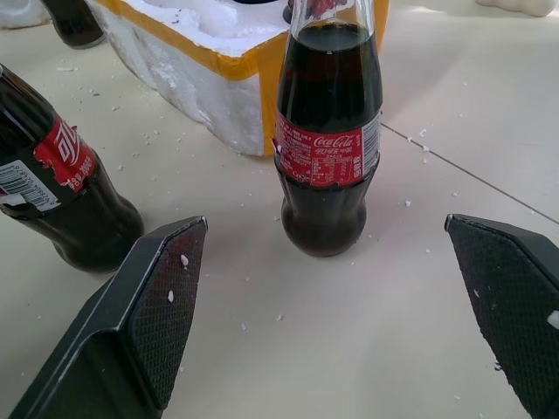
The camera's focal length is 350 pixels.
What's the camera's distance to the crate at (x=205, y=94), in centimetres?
I'd say 25.1 centimetres.

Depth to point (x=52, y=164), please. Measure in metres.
I'd say 0.166 metres.

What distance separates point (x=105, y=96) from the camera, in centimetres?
36.1 centimetres or so.

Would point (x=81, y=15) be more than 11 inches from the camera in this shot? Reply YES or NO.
YES

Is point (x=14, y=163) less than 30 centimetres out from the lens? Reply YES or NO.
YES

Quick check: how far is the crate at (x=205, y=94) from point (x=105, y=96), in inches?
My estimate is 6.8 inches.

